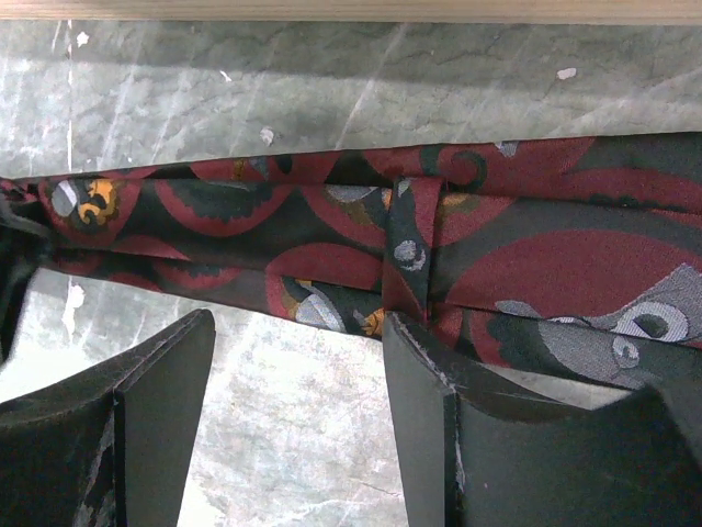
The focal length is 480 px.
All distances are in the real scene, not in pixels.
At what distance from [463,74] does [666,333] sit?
89 millimetres

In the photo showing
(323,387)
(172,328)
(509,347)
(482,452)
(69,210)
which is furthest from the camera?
(69,210)

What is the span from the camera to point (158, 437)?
0.317 feet

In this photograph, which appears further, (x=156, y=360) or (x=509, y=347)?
(x=509, y=347)

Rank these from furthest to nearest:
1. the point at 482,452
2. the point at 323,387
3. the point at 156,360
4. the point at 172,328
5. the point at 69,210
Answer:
the point at 69,210
the point at 323,387
the point at 172,328
the point at 156,360
the point at 482,452

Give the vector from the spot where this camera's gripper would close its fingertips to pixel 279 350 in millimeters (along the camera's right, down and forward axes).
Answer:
(-12, 17, 40)

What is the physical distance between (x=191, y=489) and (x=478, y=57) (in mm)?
221

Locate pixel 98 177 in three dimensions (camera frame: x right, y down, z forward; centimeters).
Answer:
(-11.2, -3.8, 20.2)

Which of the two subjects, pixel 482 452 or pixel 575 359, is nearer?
pixel 482 452

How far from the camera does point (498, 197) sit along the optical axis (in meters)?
0.138

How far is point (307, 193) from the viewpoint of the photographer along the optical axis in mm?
163

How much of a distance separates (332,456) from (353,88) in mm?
136

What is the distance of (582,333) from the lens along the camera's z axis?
0.135 metres

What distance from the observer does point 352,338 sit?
0.173m

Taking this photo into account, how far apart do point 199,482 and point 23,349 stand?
0.471 feet

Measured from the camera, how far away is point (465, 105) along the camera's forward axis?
14.4cm

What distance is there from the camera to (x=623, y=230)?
0.418 ft

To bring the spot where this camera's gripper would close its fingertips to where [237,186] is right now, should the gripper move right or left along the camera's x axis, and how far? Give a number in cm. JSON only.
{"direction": "left", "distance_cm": 2.5}

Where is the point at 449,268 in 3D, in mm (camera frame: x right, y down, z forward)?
(29, 1, 145)

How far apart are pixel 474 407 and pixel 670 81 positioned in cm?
10.4

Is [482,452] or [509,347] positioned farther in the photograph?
[509,347]

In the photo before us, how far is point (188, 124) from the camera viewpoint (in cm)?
18.9

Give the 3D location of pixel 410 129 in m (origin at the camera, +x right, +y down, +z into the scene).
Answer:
(0.019, -0.042, 0.152)

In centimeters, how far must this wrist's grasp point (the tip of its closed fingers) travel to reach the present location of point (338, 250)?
2.8

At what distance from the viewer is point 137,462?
0.281 feet

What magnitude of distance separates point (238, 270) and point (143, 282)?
2.15 inches

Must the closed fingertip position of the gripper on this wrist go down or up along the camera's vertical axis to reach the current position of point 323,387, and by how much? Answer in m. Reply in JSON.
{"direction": "down", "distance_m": 0.029}
